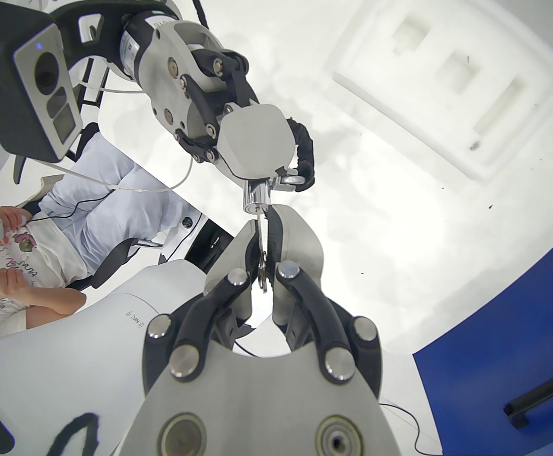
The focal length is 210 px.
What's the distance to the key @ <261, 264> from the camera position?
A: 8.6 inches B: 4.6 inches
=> B
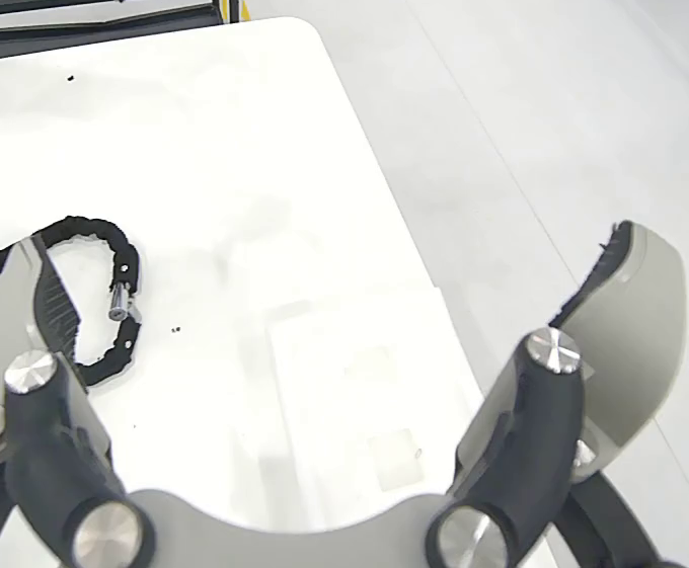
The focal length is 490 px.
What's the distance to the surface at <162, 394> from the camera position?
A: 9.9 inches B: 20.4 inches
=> B
